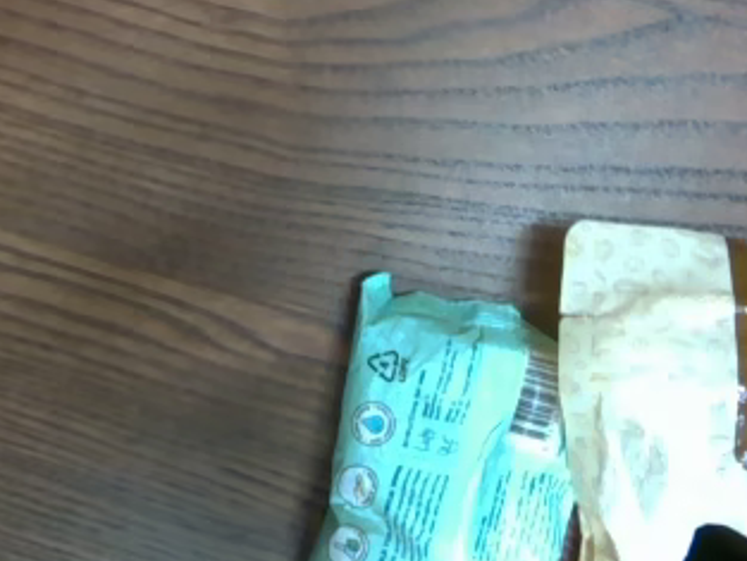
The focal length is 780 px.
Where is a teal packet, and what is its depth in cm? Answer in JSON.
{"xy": [437, 557], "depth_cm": 22.6}
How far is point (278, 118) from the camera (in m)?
0.25
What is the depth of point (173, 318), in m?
0.25
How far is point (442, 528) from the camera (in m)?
0.23
